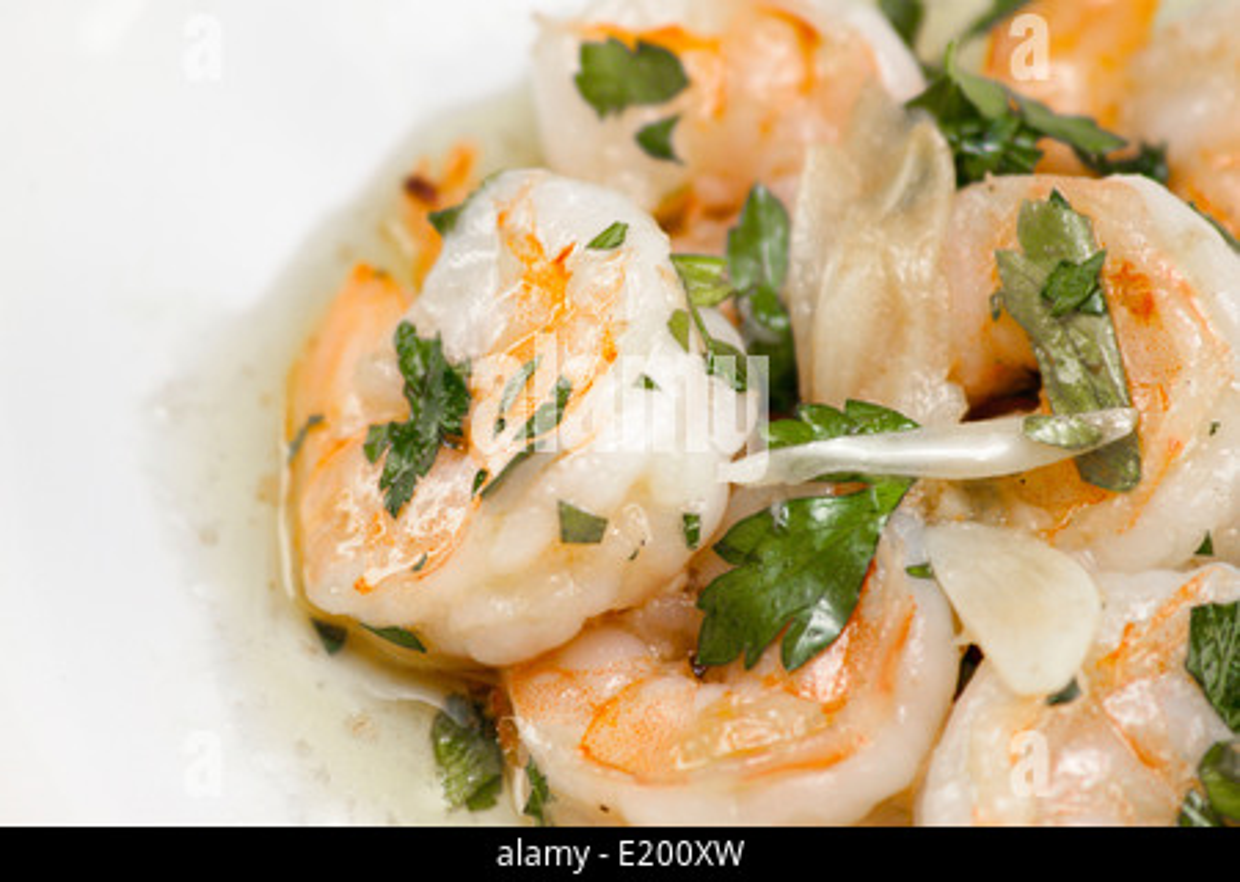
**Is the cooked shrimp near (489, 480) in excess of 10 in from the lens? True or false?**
false

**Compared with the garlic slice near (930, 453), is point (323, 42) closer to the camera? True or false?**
false

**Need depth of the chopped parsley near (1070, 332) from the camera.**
15.3 cm

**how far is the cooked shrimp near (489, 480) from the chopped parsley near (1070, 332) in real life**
4.6 cm

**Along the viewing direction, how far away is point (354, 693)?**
17.1 cm

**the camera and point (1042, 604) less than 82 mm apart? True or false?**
false

